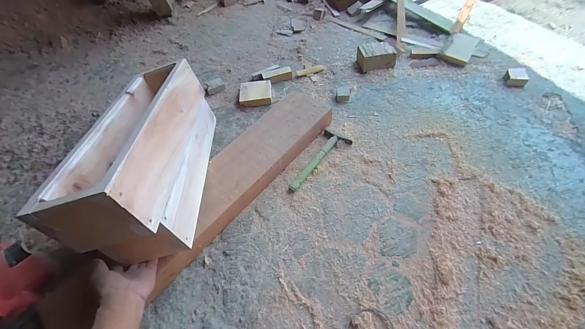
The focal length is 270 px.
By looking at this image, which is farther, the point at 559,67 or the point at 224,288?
the point at 559,67

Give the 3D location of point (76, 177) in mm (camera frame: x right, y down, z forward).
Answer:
(-374, 23, 461)

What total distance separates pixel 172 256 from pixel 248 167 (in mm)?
269

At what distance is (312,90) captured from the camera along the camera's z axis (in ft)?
3.16

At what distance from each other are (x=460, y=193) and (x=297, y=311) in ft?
1.55

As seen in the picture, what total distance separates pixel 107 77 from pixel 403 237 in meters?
1.30

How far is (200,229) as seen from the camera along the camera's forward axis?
600 mm

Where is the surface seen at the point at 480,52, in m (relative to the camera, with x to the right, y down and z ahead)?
(0.668, -0.399, 0.943)

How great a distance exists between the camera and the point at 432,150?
0.73 m

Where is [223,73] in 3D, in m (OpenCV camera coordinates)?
(-0.282, -0.370, 1.081)

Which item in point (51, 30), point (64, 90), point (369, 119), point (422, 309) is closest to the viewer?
point (422, 309)

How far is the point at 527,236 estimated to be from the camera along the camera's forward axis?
1.892 feet

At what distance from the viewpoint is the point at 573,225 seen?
583mm

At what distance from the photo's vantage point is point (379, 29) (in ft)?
3.83

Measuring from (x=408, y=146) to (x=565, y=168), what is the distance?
360mm

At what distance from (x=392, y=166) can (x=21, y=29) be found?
1.88 m

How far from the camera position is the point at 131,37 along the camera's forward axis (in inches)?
51.25

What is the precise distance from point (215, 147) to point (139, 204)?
1.419 ft

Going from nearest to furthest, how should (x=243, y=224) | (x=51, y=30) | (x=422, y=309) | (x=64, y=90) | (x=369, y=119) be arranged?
(x=422, y=309) → (x=243, y=224) → (x=369, y=119) → (x=64, y=90) → (x=51, y=30)

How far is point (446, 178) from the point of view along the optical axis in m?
0.68

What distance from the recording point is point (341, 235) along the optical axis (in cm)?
62.8

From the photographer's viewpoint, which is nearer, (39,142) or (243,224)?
(243,224)

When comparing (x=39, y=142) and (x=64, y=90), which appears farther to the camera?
(x=64, y=90)
